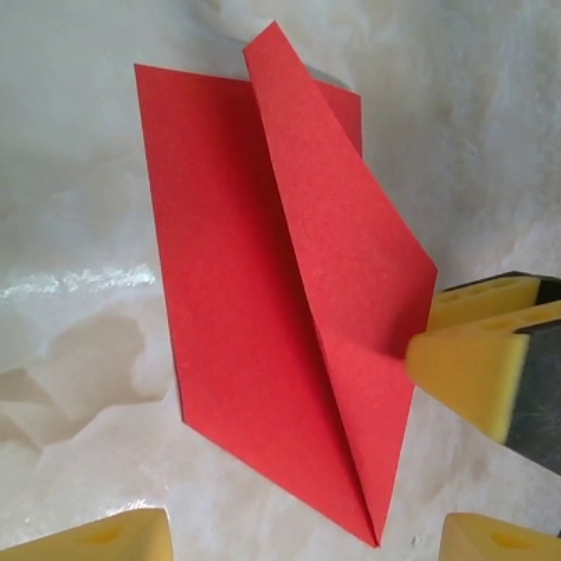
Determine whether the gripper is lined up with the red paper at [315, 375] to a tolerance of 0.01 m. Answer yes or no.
No.
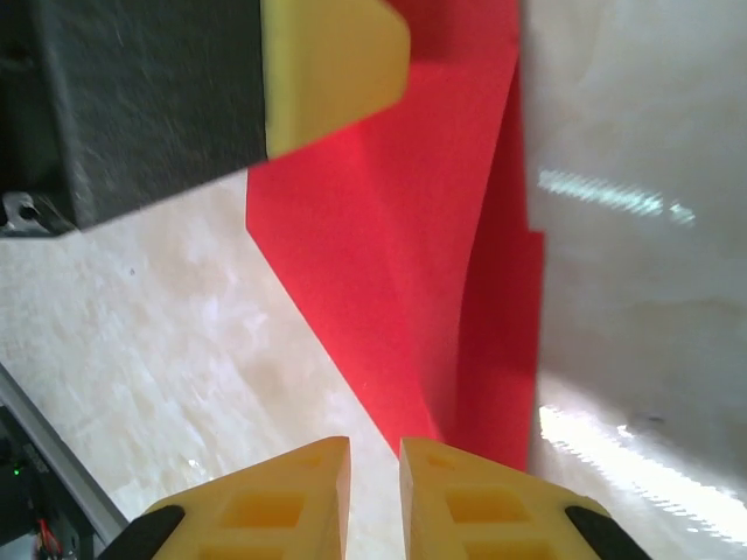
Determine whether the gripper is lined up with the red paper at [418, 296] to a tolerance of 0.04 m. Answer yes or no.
Yes.
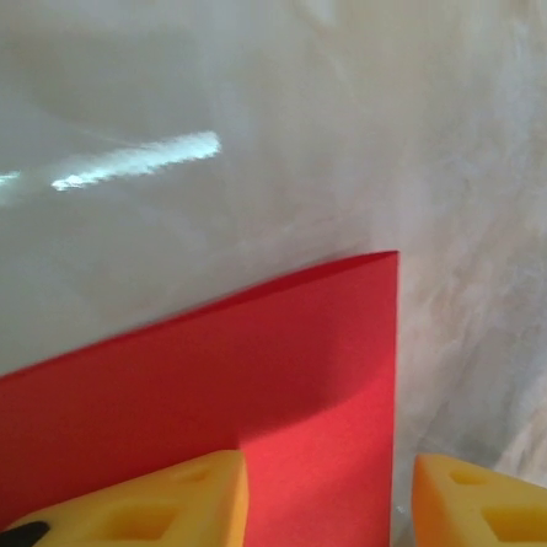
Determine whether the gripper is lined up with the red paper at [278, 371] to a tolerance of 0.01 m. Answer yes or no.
No.
